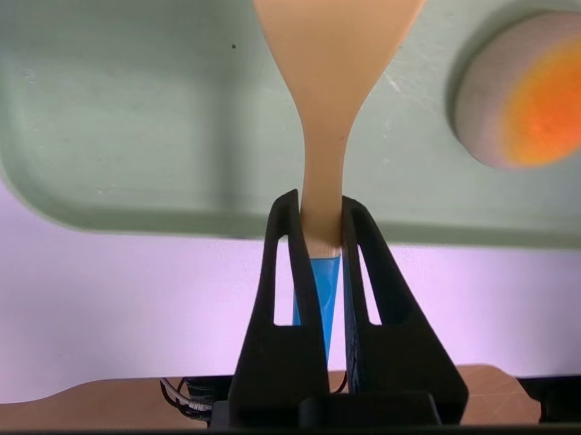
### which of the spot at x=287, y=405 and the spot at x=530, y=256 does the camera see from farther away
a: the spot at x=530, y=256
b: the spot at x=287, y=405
a

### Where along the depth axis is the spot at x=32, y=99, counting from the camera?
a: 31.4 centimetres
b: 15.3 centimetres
b

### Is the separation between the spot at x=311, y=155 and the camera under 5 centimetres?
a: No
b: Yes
a

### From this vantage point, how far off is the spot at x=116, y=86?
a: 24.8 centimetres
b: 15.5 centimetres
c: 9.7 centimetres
b

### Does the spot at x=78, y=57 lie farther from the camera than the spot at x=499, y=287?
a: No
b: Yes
a

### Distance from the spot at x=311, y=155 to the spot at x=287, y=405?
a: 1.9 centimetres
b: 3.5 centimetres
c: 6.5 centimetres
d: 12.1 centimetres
c

